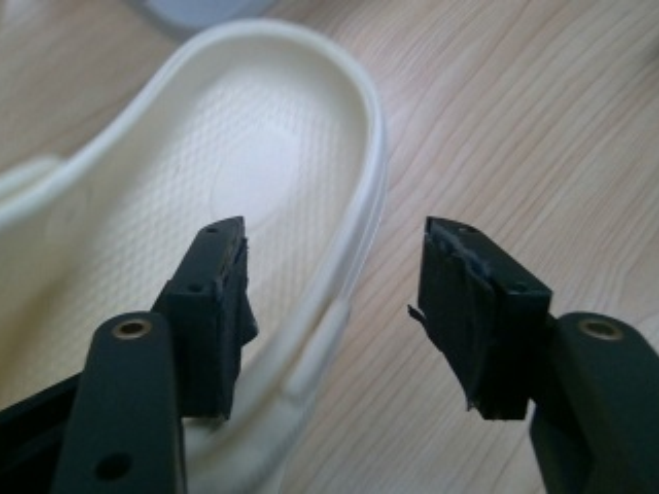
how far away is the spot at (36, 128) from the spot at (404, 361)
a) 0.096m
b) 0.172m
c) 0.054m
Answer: b
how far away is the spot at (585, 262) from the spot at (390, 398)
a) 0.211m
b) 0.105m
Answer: b
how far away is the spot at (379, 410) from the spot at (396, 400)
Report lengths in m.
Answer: 0.007m
